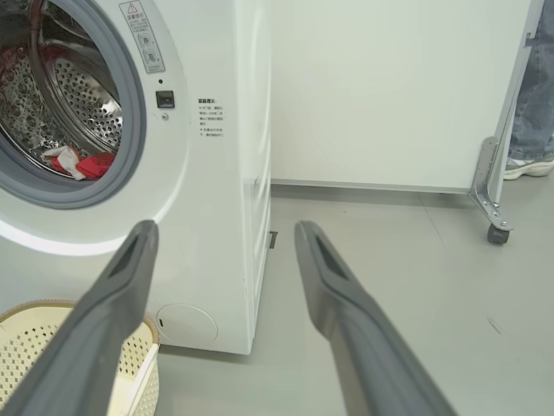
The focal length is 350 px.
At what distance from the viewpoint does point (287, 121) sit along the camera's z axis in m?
0.992

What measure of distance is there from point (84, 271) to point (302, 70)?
0.705 meters

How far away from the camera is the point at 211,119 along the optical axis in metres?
0.398

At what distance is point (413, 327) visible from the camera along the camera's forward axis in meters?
0.719

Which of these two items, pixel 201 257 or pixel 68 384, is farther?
pixel 201 257

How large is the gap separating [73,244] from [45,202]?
0.077 m

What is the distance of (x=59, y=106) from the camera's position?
738mm

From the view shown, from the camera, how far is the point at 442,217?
1086 millimetres

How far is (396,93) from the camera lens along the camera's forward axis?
0.943m

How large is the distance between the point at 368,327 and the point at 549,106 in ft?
4.616

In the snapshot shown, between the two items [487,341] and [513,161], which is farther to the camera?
[513,161]

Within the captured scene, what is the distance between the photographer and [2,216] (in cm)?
49.8

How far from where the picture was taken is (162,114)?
41.3 centimetres

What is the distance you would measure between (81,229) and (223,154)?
10.52 inches

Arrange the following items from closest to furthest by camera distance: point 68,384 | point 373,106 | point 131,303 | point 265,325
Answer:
1. point 68,384
2. point 131,303
3. point 265,325
4. point 373,106

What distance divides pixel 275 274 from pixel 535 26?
774 mm

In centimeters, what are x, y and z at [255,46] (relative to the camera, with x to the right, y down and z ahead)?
(-3.1, -22.1, 49.3)

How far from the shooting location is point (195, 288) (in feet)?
1.721

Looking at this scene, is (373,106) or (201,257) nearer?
(201,257)

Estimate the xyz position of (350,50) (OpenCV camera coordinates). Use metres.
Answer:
(0.170, -0.375, 0.896)

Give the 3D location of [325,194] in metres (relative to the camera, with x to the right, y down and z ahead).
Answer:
(0.151, -0.047, 1.201)

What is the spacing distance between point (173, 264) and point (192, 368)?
21.9cm

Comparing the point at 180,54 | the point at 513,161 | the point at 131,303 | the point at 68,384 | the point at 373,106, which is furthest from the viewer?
the point at 513,161
